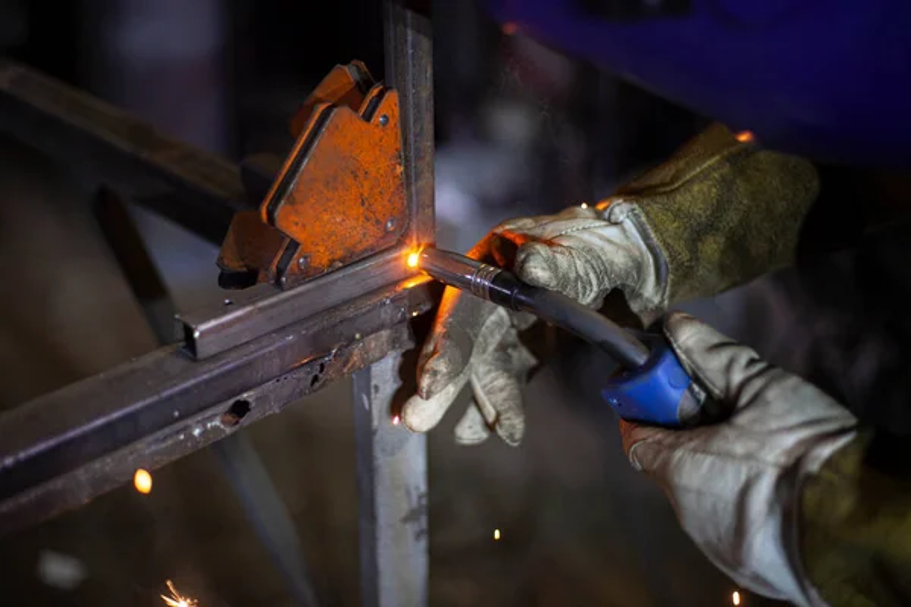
Looking at the tan leather glove cuff seen at x=723, y=211, how wide is it?
=> ~12.7 cm.
To grasp the horizontal metal bar seen at x=284, y=305, what opening width is needed?
=> ~2.5 cm.
the welding torch seen at x=633, y=354 how wide
=> ~4.7 cm.
How far away from the viewer does the tan leather glove cuff seen at x=723, y=211 sit?
=> ~98.3 cm.
Looking at this photo, what's the depth of the horizontal metal bar seen at x=284, y=305?
=> ~80.5 cm.
Distance between the welding torch seen at x=633, y=354 and the horizontal metal bar seen at x=284, y=305 please
=> ~20.8 cm.
Looking at this photo, is the white leather welding glove seen at x=494, y=328 or the welding torch seen at x=633, y=354 farther from where the picture was taken?
=> The white leather welding glove.
